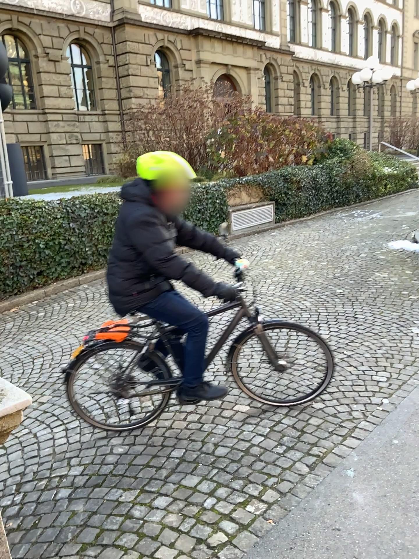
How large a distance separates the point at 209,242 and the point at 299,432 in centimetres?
134

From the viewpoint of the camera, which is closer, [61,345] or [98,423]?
[98,423]

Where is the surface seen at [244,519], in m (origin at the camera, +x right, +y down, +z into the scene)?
(0.17, 1.17, 2.19)

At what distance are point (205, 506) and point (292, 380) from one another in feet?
5.04

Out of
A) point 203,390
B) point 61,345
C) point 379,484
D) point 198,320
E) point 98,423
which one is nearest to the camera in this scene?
point 379,484

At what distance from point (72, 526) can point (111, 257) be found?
4.54 feet

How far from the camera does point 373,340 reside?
4.30 meters

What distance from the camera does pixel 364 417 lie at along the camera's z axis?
3.04 meters

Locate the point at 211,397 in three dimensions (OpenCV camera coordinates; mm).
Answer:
(20, 788, 2943)

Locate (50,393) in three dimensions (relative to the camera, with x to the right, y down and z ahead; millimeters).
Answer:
(-1361, 1028, 3980)

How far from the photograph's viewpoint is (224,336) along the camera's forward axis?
9.88 feet

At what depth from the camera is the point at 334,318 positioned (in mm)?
4910

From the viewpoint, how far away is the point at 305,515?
7.20 feet

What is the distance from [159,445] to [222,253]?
1285mm

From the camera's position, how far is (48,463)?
9.51ft

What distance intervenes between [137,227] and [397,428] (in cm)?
201

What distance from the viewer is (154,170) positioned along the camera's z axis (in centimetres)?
245

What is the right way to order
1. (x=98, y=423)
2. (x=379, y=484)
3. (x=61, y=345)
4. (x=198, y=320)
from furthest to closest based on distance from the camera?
(x=61, y=345) > (x=98, y=423) > (x=198, y=320) > (x=379, y=484)

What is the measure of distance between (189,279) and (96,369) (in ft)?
6.06

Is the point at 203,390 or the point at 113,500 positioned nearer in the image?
the point at 113,500

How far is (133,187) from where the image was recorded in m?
2.52

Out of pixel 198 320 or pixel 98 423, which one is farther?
pixel 98 423

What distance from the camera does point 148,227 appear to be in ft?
8.19
